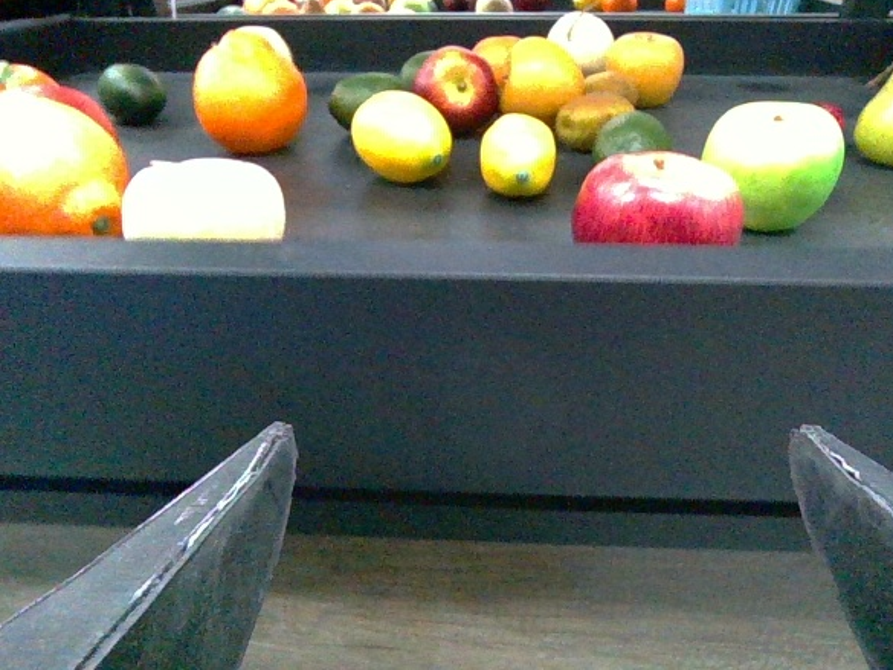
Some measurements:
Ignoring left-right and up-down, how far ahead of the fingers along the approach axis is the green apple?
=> 0.269 metres.
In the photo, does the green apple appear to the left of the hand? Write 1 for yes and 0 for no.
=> 0
